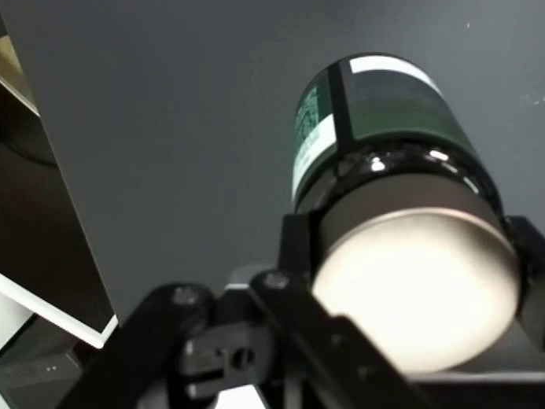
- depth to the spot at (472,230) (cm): 13.6
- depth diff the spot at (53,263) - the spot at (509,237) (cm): 97.6
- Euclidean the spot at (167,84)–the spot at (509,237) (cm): 39.6
